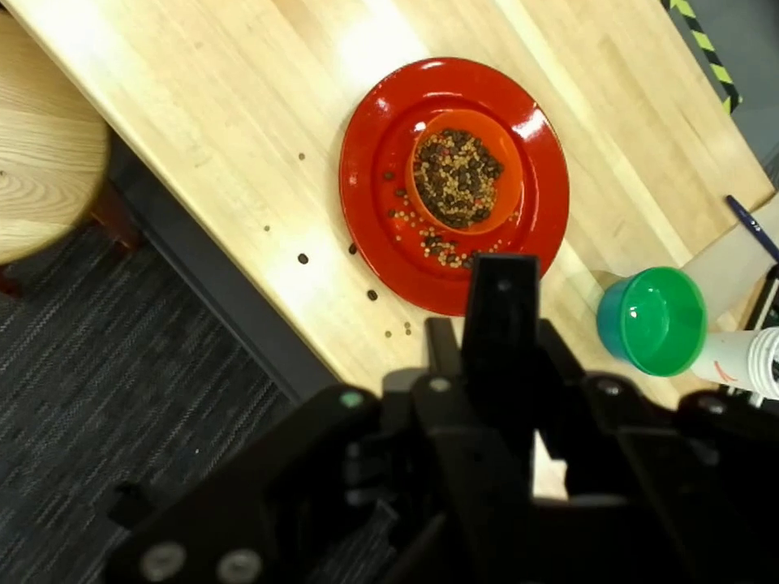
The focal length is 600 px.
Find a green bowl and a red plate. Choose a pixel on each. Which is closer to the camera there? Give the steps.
Green bowl: at (664, 321), depth ≈ 69.1 cm
Red plate: at (371, 235), depth ≈ 56.6 cm
Comparison: 56.6 < 69.1
Closer to the camera: red plate
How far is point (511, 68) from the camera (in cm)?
65.2
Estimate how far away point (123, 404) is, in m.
1.438
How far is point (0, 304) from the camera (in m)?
1.358
